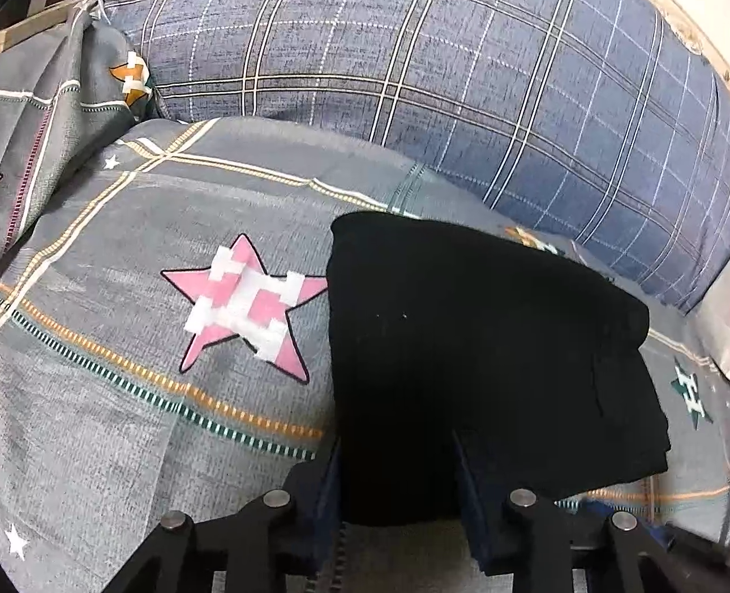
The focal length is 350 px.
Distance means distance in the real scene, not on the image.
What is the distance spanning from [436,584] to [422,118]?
0.406 metres

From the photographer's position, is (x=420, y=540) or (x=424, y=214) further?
(x=424, y=214)

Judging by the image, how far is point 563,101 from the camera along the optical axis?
32.3 cm

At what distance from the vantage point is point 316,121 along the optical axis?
1.167ft

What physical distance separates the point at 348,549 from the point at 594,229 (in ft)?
1.588

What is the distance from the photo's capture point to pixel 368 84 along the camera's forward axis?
330mm

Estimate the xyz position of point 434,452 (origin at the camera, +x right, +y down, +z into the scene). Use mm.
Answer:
(23, 52, 107)

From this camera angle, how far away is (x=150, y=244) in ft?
0.628

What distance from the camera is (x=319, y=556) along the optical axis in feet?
0.203

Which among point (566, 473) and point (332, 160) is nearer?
point (566, 473)

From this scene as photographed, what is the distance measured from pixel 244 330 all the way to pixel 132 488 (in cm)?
9.4

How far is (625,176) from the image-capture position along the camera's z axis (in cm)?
35.7

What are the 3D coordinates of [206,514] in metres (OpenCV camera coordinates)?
(-0.065, 0.082, 0.107)

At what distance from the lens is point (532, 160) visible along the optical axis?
14.42 inches

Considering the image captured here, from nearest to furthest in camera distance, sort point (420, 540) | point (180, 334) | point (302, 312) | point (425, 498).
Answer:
1. point (425, 498)
2. point (420, 540)
3. point (180, 334)
4. point (302, 312)

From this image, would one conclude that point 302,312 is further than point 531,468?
Yes

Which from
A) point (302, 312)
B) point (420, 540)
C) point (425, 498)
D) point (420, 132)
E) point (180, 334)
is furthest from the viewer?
point (420, 132)

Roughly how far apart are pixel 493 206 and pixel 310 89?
0.855 feet

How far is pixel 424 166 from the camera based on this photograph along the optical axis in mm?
383

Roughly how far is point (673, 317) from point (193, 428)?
2.103ft

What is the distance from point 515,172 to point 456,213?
0.438 ft

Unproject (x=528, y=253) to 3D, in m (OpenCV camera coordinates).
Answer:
(0.085, -0.024, 0.168)

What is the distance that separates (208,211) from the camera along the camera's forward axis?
22.4 centimetres
